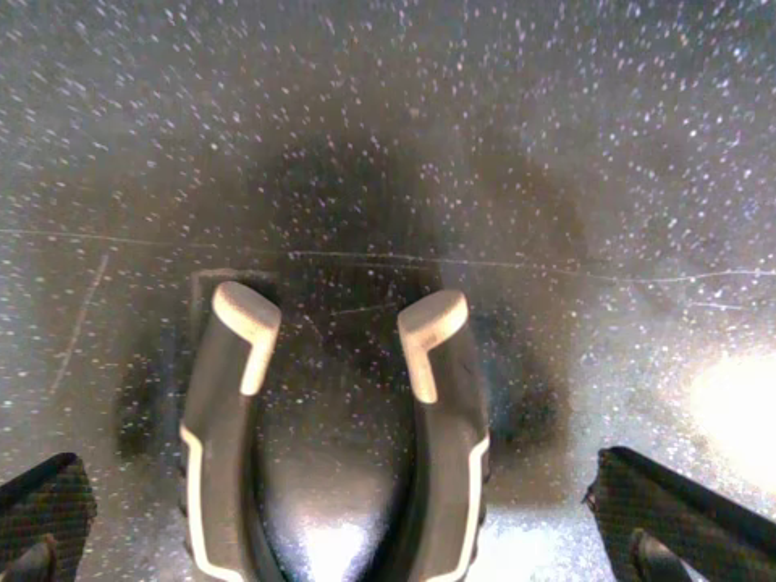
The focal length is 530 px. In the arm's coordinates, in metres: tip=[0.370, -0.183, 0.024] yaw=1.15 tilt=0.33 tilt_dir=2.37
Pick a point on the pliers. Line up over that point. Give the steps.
Pliers: pixel (432, 548)
Spot straight below the gripper: (328, 456)
Gap right in the image: about 0.018 m
Gap up in the image: about -0.012 m
Image right, in the arm's axes = (cos(yaw), sin(yaw)) = (cos(1.15), sin(1.15)) = (0.408, 0.913)
Image up, in the arm's axes = (-sin(yaw), cos(yaw)) = (-0.913, 0.408)
Move = gap right * image right + gap up * image up = 0.018 * (0.408, 0.913) + (-0.012) * (-0.913, 0.408) = (0.018, 0.012) m
New position = tip + move = (0.370, -0.183) + (0.018, 0.012) = (0.388, -0.171) m
Length of the move = sqrt(0.018^2 + 0.012^2) = 0.022 m
Already lined up (within 0.02 m)? 0.022 >= 0.02, so no
